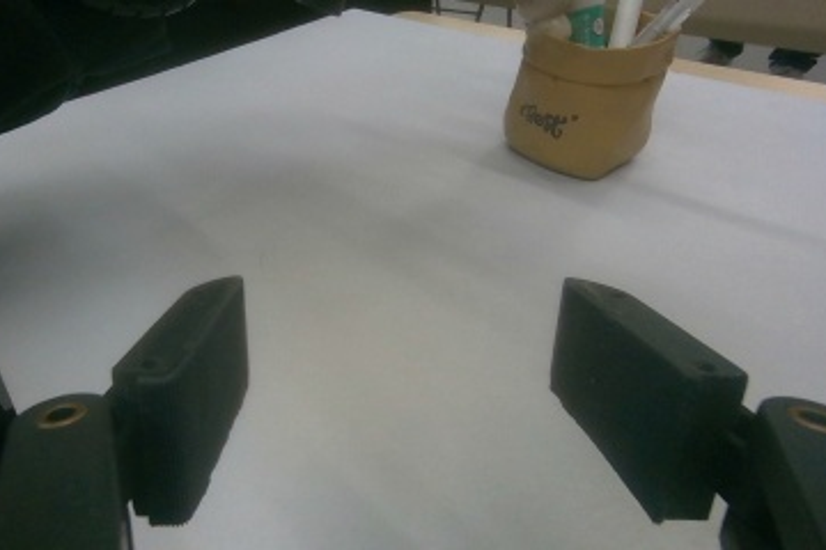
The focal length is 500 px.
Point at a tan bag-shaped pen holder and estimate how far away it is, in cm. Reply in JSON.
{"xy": [583, 95], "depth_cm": 26.7}
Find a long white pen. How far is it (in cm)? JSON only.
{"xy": [627, 30], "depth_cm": 27.2}
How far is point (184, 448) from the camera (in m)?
0.071
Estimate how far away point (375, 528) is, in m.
0.160
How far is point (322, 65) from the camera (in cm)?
48.7
